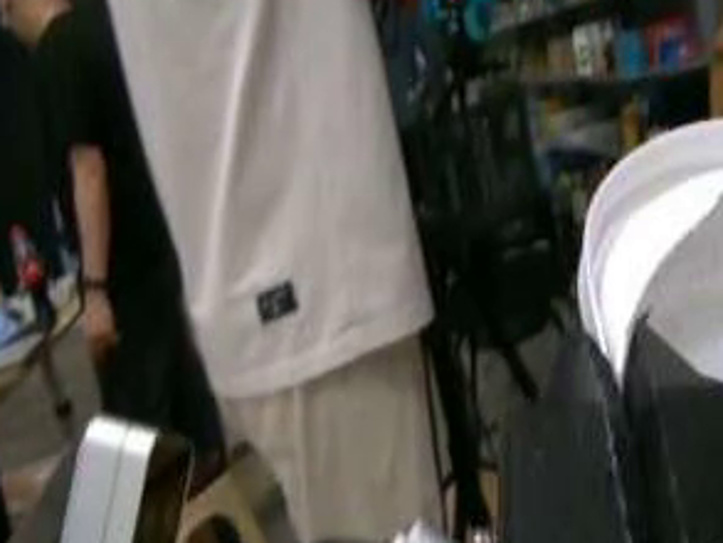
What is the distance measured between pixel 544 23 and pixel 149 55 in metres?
3.090

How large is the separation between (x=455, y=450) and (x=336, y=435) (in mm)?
233

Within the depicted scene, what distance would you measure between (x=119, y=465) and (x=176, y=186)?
0.767 metres

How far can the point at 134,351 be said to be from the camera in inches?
94.60

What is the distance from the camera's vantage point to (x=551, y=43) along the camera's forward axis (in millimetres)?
3708

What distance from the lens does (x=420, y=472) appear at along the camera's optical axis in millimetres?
1071

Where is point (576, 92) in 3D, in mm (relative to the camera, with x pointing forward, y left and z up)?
(3577, -971, 614)

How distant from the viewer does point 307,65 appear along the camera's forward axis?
0.969m

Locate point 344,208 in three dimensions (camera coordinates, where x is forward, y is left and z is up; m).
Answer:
(0.996, 0.017, 0.056)

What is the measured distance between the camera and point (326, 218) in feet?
3.274

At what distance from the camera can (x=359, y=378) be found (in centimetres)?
102.9

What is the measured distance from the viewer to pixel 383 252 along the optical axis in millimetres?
1008

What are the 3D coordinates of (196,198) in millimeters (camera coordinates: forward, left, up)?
(1015, 189, 63)

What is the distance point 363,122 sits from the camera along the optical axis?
989 millimetres

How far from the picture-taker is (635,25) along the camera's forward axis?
2996mm
